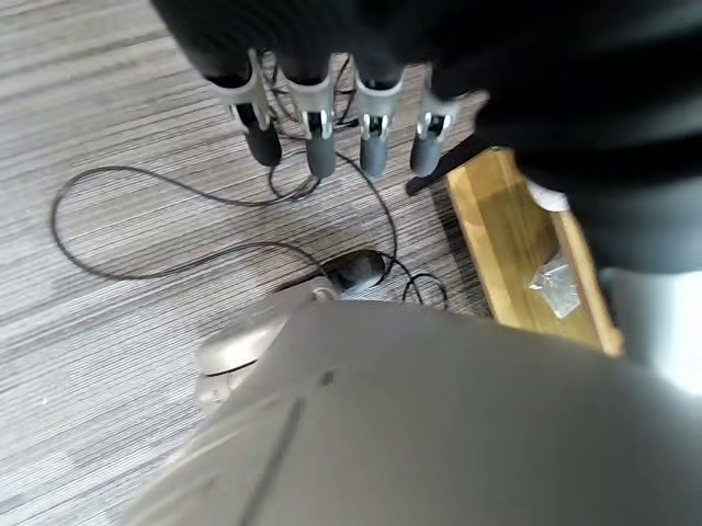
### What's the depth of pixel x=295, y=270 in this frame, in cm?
The depth is 57.0 cm.

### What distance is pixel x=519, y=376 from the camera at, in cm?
Roughly 9.2 cm from the viewpoint.

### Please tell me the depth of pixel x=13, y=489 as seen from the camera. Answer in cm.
48.1 cm or so.

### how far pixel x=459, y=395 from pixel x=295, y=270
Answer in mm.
Straight line: 499 mm.

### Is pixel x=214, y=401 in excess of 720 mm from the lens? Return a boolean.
False

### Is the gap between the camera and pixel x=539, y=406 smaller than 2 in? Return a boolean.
False

